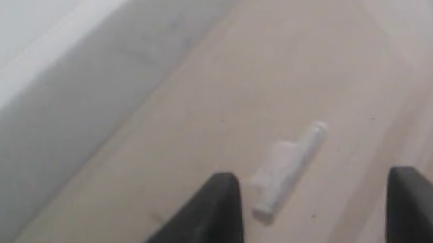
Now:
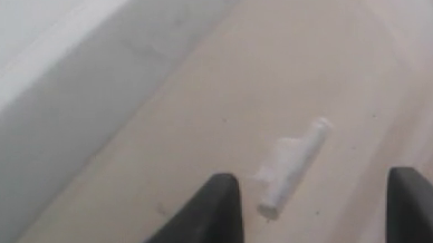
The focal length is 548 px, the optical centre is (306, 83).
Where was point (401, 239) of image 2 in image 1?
on the gripper
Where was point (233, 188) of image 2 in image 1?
on the gripper
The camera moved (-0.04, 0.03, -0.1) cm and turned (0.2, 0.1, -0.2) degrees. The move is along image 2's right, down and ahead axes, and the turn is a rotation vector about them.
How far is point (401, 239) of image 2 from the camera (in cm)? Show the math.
Match in image 1: it moves with the camera, so can't triangulate
Depth by eye ≈ 10.2 cm
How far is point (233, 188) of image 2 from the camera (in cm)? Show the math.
Match in image 1: it moves with the camera, so can't triangulate
Depth by eye ≈ 11.1 cm
